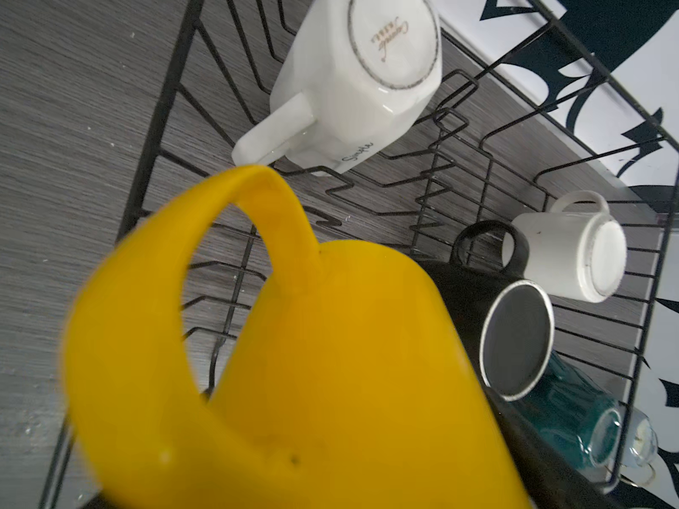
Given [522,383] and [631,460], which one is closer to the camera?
[522,383]

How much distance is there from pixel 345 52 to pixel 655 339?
800 millimetres

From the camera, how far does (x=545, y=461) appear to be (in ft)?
0.20

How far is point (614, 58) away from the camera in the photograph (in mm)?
304

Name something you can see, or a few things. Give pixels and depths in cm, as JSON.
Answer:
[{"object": "faceted white mug", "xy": [350, 79], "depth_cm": 12.1}]

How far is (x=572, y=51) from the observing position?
0.31 metres

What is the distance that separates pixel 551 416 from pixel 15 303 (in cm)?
39.7

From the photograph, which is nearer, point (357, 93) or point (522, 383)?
point (357, 93)

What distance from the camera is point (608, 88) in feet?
1.12

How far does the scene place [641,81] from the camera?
1.049ft

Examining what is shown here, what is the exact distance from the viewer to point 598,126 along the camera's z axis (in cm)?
40.1

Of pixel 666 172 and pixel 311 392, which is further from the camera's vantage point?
pixel 666 172

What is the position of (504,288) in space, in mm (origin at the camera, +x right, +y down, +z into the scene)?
(109, 20, 186)

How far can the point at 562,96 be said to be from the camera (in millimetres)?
370

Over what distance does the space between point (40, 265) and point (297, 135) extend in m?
0.19

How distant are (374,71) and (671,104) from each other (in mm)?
460

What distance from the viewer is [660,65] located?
0.967 ft

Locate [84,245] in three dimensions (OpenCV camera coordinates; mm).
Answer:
(-175, -6, 198)
